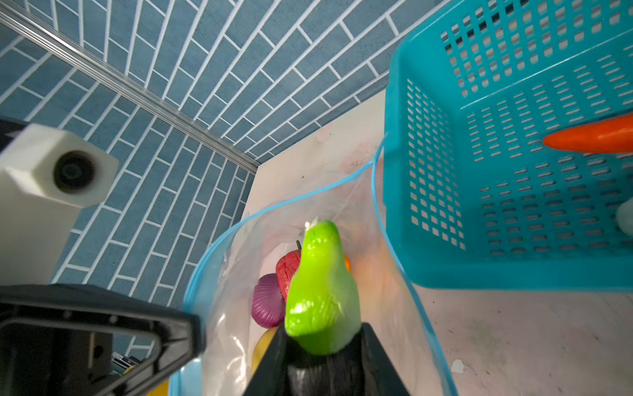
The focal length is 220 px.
Seen through the back of a slide of this image, which side holds the basket at (513, 274), right or left?
A) left B) right
A
Would panning the wrist camera slightly left bring the basket at (513, 274) nearer the image centre?
A) yes B) no
B
Suppose a cable pulls the purple onion and the toy eggplant toward the lens at the same speed. Does the purple onion arrive first?
A) yes B) no
B
If the camera fired its flash, would the toy eggplant catch more of that light than the purple onion?
A) yes B) no
A
Swiping the purple onion toward the gripper: right or left, from the camera's view?
A) left B) right
B
